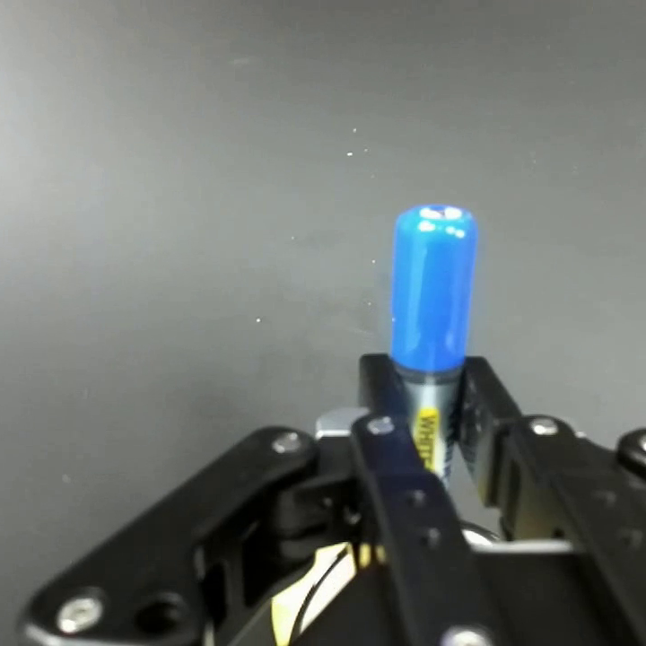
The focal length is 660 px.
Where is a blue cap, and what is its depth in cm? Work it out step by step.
Location: (435, 231)
Edges: (428, 372), (437, 204)
Apparent size = √((437 - 428)² + (372 - 204)²) = 168 px
Actual size ≈ 4.0 cm
Depth = focal length × actual size / apparent size = 660 × 4.0 / 168 = 15.7 cm
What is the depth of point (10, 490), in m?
0.278
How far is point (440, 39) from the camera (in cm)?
33.9
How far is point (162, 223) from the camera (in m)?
0.303
